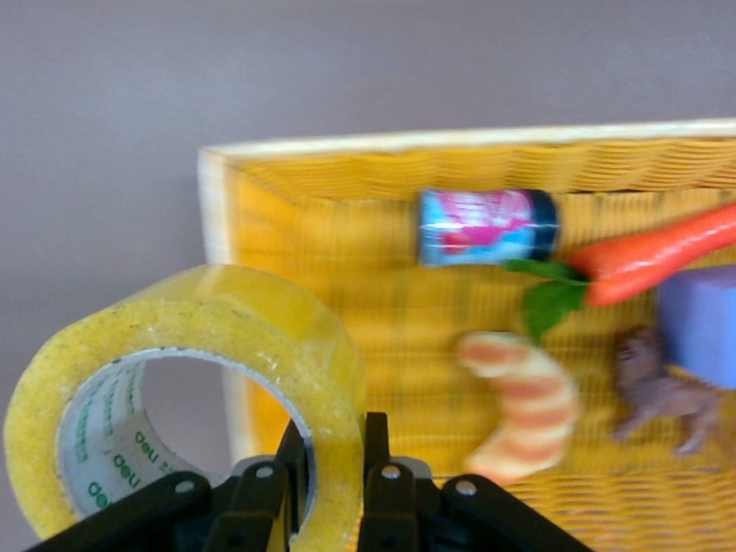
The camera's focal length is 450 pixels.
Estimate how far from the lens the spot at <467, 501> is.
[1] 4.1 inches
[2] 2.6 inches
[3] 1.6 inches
1
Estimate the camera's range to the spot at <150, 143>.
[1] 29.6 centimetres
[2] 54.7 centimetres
1
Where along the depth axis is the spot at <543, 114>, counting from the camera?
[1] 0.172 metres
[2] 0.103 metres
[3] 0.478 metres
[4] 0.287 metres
4
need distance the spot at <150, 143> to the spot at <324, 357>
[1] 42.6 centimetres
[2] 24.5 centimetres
2
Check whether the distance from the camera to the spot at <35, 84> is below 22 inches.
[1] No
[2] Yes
2
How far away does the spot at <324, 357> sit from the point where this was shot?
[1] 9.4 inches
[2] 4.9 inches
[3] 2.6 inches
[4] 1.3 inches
2
